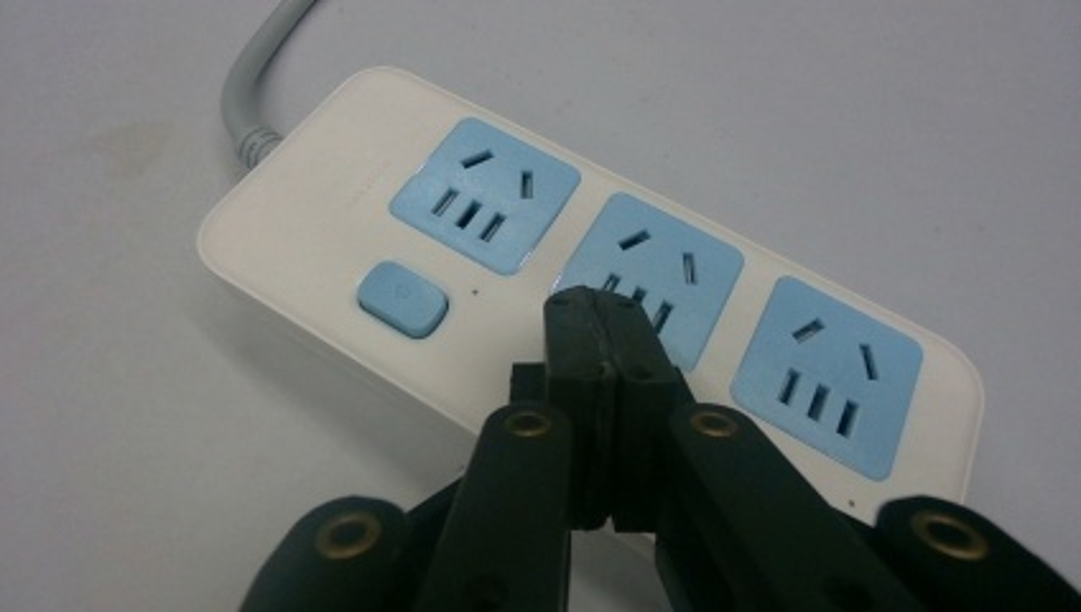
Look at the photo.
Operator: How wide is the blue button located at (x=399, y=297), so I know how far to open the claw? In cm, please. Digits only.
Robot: 1.1
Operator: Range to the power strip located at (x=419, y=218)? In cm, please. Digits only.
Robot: 12.5
